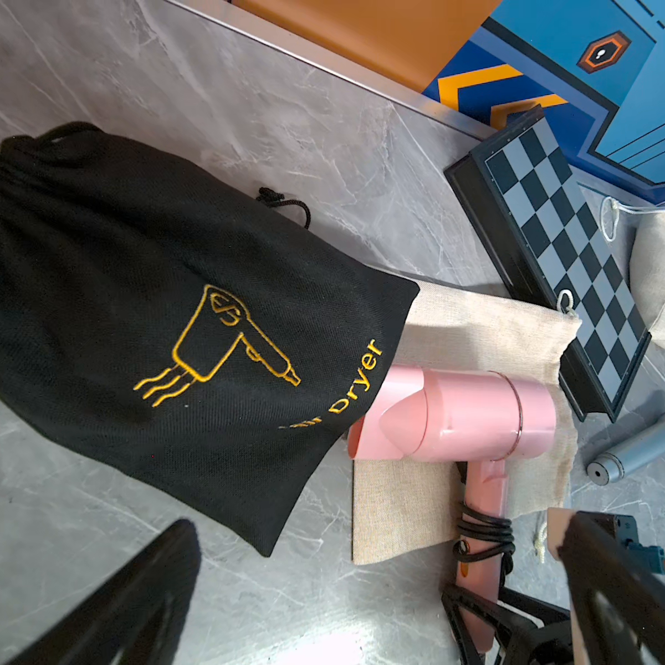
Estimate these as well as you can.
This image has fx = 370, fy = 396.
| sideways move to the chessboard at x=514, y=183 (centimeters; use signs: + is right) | 13.6 |
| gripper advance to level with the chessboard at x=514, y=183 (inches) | 13.6 |
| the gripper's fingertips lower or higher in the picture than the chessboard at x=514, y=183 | lower |
